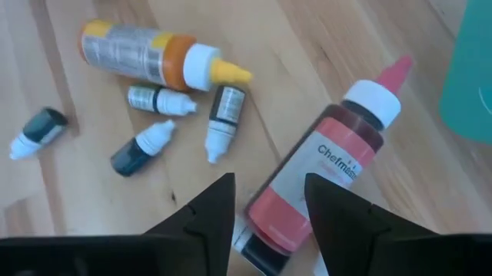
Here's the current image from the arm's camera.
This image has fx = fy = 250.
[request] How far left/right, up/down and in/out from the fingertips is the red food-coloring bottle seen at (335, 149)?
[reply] It's 3.2 centimeters right, 0.9 centimeters up and 1.4 centimeters forward.
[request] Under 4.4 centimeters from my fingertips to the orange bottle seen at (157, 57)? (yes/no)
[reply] No.
